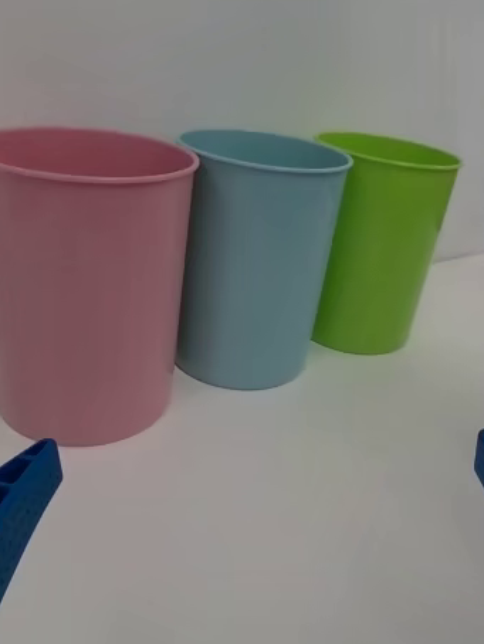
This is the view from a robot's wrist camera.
Is pixel [426, 247] farther from the camera than pixel [149, 427], or is it the other way around? Tell me briefly. Of pixel [426, 247] and pixel [149, 427], the camera is farther from pixel [426, 247].
Is pixel [222, 545] farther from the camera than pixel [142, 423], or is it the other way around? Tell me briefly. Of pixel [222, 545] and pixel [142, 423], the camera is farther from pixel [142, 423].
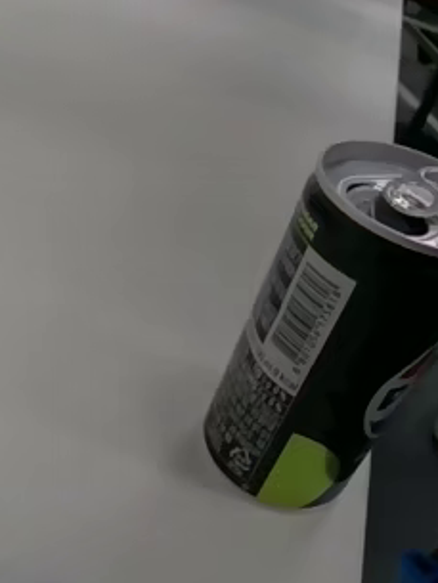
Is pixel [205, 43] farther from the camera than pixel [326, 360], or is it the other way around? Tell me briefly. Of pixel [205, 43] and pixel [326, 360], the camera is farther from pixel [205, 43].
Is pixel [347, 562] farther from the camera than pixel [379, 547], or is it the other way around? Tell me briefly. Of pixel [347, 562] and pixel [379, 547], the camera is farther from pixel [379, 547].
